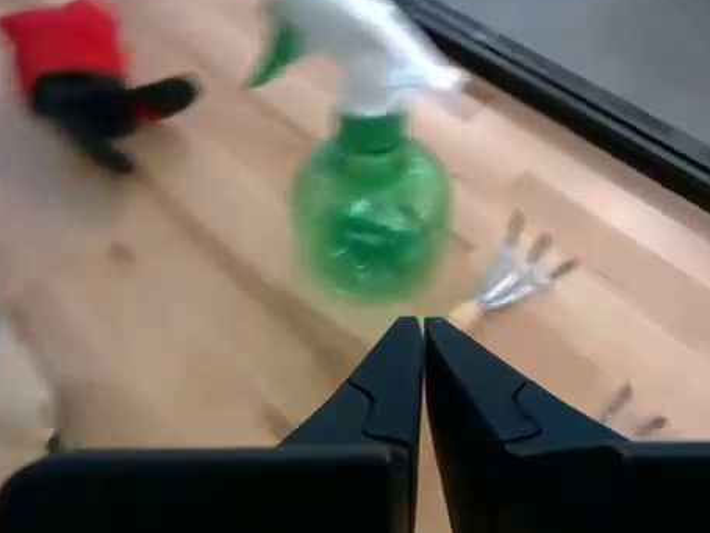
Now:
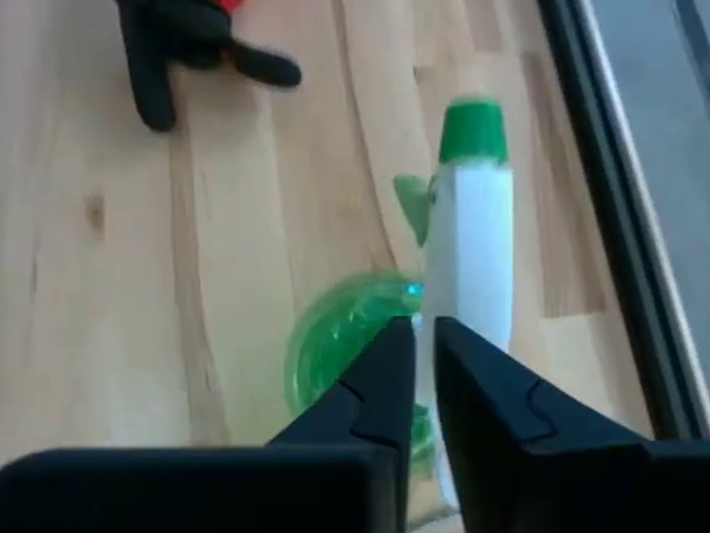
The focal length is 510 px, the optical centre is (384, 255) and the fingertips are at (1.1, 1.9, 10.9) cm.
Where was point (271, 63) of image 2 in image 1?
[168, 88]
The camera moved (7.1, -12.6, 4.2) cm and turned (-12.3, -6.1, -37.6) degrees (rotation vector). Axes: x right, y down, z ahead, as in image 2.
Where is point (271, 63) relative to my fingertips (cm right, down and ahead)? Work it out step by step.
Same point in image 1: (168, 88)
Lens distortion: small
Corrected for the turn = (168, 88) rotated by (12.3, 6.1, 37.6) degrees = (399, -125)
Disparity in y = -125 - 63 = -188 px
Pixels from centre = -125 - 255 = -380 px
Depth = (focal length · move down - pixels from centre · move ahead) / disparity = (510 · (-12.6) - (-380) · 4.2) / (-188) = (-6426 - (-1596)) / (-188) = -4830 / (-188) = 25.7 cm
Right of the camera = (x - centre x) · depth / focal length = (271 - 384) · 25.7 / 510 = -5.7 cm
Down from the camera = (y - centre y) · depth / focal length = (63 - 255) · 25.7 / 510 = -9.7 cm
Offset = (right, down, depth) - fingertips = (-5.7, -9.7, 25.7) - (1.1, 1.9, 10.9) = (-6.8, -11.6, 14.8) cm
Would the fingertips close on that exact spot? no
